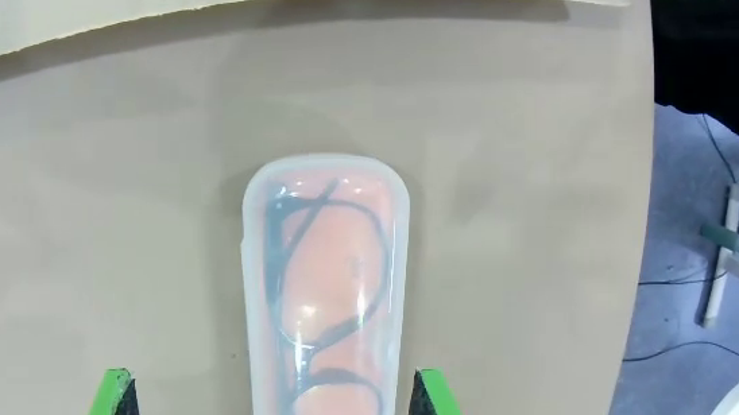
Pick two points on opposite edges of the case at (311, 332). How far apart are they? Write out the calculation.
True size ≈ 6.9 cm
Edges: (247, 332), (401, 332)
Size in the image = 401 - 247 = 154 px
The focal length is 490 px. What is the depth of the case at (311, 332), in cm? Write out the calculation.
Distance from the camera = focal length × true size / size in the image = 490 × 6.9 / 154 = 22.0 cm
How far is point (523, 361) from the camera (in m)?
0.230
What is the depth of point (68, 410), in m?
0.225
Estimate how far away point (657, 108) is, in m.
1.048
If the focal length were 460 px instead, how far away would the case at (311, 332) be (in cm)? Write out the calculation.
Distance from the camera = focal length × true size / size in the image = 460 × 6.9 / 154 = 20.6 cm
